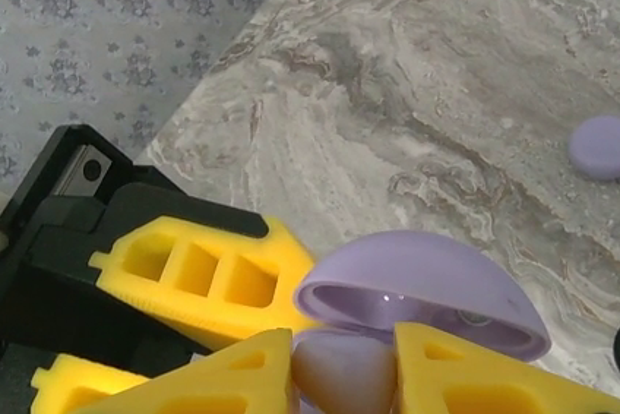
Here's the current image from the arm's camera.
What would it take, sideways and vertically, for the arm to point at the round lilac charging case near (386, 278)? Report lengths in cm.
0.7 centimeters right, then 1.3 centimeters up
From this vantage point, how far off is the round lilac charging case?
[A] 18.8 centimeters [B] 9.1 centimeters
B
